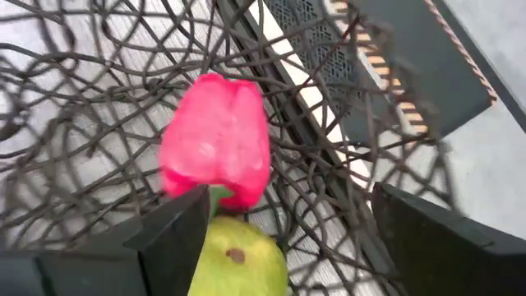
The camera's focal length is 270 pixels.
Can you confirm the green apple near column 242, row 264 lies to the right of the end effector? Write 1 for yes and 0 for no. 0
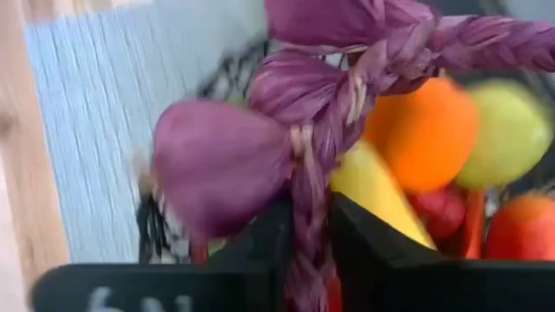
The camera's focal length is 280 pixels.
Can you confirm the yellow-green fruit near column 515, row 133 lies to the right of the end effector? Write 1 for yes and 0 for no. 1
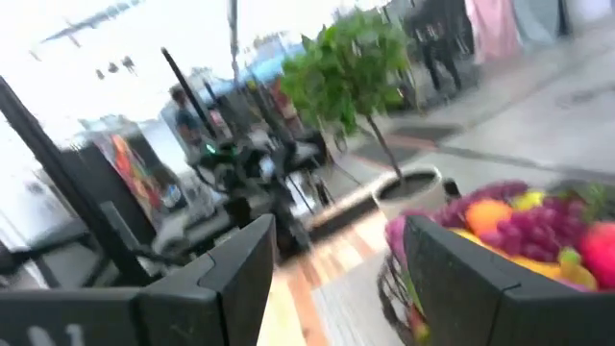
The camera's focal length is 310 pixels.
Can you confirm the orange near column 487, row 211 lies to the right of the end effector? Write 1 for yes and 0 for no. 1
